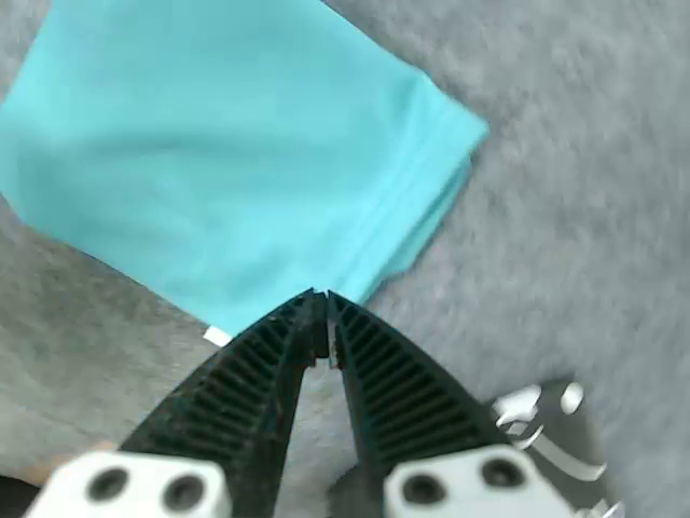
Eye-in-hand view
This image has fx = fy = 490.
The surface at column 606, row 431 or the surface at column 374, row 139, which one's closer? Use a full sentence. From the camera's viewpoint, the closer of the surface at column 374, row 139 and the surface at column 606, row 431 is the surface at column 374, row 139.
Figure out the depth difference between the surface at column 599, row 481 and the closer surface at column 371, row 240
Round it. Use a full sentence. Along the depth axis, the surface at column 599, row 481 lies beyond the surface at column 371, row 240 by 4cm.
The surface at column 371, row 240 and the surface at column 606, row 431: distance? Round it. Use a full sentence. In the real scene, the surface at column 371, row 240 and the surface at column 606, row 431 are separated by 17cm, point to point.
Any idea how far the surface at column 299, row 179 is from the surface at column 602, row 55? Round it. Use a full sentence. As the crow flies, the surface at column 299, row 179 to the surface at column 602, row 55 is 14cm.
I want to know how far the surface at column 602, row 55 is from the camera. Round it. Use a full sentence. The z-distance from the camera to the surface at column 602, row 55 is 20cm.
